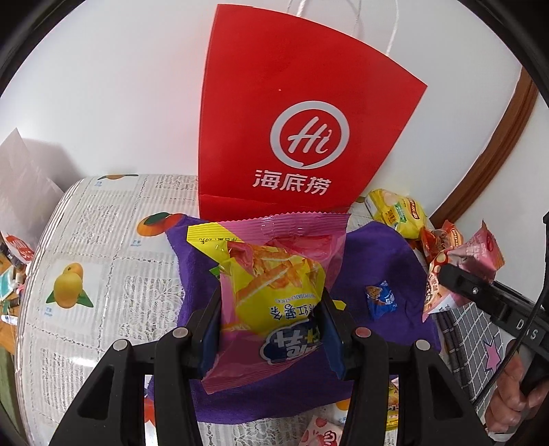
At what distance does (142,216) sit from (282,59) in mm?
272

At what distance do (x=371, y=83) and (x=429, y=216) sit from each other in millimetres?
605

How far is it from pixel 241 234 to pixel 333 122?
0.152 metres

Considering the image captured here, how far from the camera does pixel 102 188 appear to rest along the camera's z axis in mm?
278

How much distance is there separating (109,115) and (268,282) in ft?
1.159

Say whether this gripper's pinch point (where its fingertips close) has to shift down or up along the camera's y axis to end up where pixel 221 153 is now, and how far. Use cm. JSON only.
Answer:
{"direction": "up", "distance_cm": 12.4}

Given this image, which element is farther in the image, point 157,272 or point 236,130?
point 157,272

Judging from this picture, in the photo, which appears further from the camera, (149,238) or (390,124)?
(149,238)

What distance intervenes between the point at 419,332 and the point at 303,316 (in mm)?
273

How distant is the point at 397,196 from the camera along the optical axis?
14.93 inches

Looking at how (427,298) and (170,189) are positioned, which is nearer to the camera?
(427,298)

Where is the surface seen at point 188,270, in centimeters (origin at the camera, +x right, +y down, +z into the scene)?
(-8.5, 3.3, 20.5)

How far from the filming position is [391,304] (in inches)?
10.28

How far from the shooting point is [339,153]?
215mm

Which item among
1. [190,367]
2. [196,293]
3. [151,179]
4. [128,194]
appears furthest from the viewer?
[151,179]

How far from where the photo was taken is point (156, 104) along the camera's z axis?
230 millimetres

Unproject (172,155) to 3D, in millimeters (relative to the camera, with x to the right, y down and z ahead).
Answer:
(-166, -140, 309)

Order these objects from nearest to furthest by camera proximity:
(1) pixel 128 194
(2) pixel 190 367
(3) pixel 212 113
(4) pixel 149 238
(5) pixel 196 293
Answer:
(2) pixel 190 367
(3) pixel 212 113
(5) pixel 196 293
(4) pixel 149 238
(1) pixel 128 194

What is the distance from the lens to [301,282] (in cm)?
9.3

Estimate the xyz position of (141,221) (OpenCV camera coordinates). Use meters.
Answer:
(-0.187, -0.024, 0.265)

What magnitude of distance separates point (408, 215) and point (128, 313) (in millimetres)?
500

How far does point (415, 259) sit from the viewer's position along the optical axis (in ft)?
0.958

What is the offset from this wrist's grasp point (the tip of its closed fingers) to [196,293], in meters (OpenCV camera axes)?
(-0.073, 0.020, 0.064)

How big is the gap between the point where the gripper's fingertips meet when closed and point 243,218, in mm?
174

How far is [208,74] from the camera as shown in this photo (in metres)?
0.132

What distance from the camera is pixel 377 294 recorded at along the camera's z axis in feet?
0.868

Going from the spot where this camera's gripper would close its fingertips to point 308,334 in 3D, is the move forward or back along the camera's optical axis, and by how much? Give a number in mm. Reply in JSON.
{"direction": "back", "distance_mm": 36}
